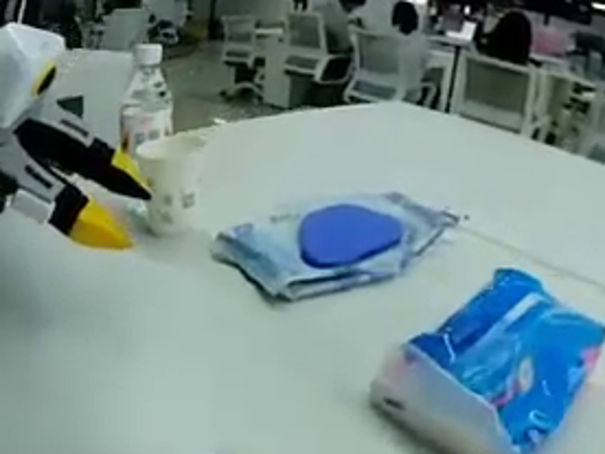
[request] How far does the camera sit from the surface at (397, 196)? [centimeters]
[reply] 52 centimeters
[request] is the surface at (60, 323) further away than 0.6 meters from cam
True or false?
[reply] false
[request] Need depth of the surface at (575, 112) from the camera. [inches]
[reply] 99 inches
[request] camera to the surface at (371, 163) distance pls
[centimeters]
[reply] 70 centimeters
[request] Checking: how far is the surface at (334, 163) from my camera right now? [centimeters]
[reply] 69 centimeters
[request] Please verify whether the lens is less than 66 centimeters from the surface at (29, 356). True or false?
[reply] true
